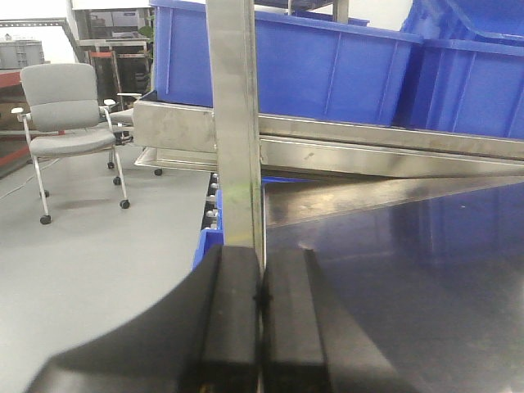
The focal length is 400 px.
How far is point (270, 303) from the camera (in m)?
0.09
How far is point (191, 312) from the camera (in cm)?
8.1
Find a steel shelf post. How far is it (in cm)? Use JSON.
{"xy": [235, 122], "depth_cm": 55.6}
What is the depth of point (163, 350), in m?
0.07
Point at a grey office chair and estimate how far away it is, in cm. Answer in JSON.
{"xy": [70, 122], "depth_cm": 268.1}
